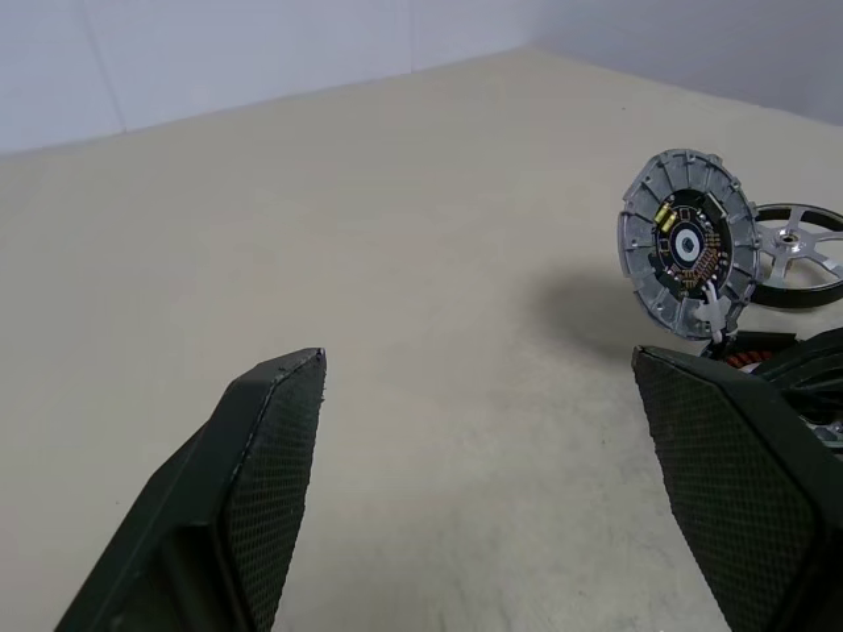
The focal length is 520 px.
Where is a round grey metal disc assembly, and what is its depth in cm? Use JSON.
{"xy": [689, 244], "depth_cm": 22.9}
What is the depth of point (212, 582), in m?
0.061
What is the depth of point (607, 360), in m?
0.260
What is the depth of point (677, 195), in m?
0.229
